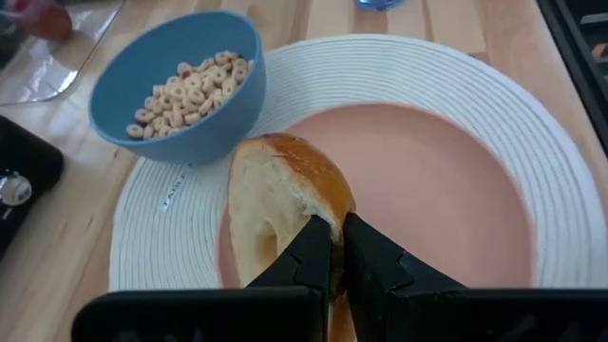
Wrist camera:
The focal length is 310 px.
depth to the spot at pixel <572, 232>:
186 mm.
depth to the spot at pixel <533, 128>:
230 mm.
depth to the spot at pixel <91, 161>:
328 mm.
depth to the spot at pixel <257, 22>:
393 mm.
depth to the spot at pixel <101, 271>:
259 mm.
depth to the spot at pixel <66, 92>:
409 mm.
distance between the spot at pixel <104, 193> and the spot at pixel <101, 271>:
80 mm.
